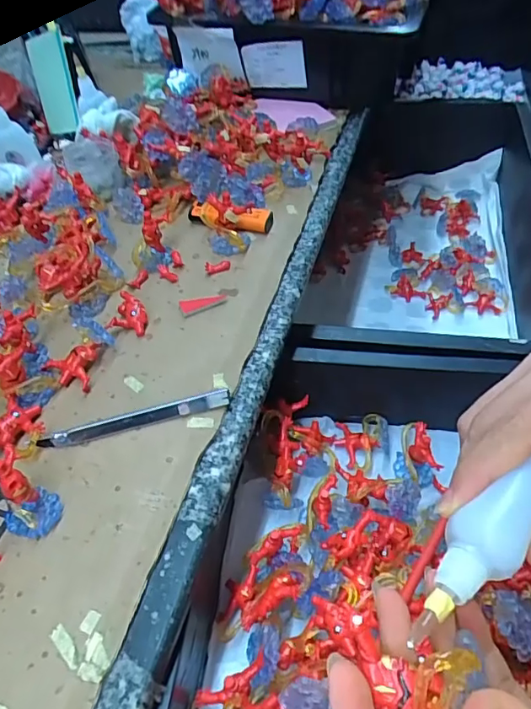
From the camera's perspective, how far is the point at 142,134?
0.567 m

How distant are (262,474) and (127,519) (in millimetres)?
163

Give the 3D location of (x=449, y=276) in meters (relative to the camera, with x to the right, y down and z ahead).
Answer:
(0.274, -0.116, 0.757)

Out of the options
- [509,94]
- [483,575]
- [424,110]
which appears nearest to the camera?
[483,575]

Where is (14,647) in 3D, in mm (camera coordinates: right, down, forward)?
(-137, 160, 281)

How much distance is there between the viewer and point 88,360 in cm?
39.4

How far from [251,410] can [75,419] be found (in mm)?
129

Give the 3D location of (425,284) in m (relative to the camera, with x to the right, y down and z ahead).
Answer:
(0.244, -0.107, 0.781)

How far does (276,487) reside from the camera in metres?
0.435

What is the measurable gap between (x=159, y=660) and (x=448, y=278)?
2.111 ft

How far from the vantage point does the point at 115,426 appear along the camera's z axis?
362mm

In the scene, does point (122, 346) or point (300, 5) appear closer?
point (122, 346)

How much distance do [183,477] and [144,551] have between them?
5.1cm

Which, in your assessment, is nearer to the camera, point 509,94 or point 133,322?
point 133,322

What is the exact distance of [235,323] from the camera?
1.376ft

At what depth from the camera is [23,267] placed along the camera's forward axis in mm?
464

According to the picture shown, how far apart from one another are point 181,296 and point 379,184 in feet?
2.029

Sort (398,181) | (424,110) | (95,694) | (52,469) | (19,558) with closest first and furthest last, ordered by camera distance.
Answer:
(95,694)
(19,558)
(52,469)
(424,110)
(398,181)

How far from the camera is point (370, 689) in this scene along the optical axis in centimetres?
17.8

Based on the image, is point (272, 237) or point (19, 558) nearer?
point (19, 558)

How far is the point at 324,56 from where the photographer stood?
24.84 inches

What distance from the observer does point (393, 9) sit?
0.586 m

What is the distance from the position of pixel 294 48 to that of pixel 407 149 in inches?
15.71
